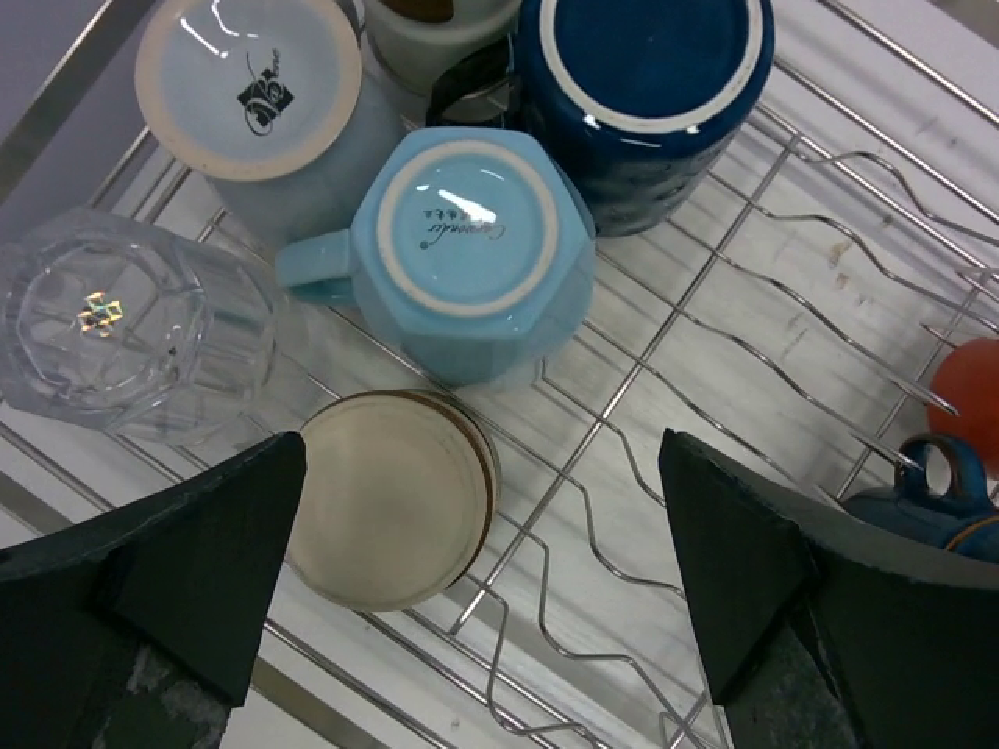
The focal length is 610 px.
Question: When laying out callouts, which side of the navy mug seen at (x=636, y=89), right or left, is farther from the gripper?
Answer: right

Question: If you crop this photo a little at a time from the bottom edge, which of the light blue cup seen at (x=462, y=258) or the navy mug gets cut off first?
Answer: the light blue cup

Question: To put the navy mug on the opposite side of the light blue cup in the camera's view, should it be moved right or left?
Answer: left

Question: If you pan a magnifier upward starting at the photo's bottom edge, which of the navy mug or the light blue cup does it pass over first?
Answer: the light blue cup

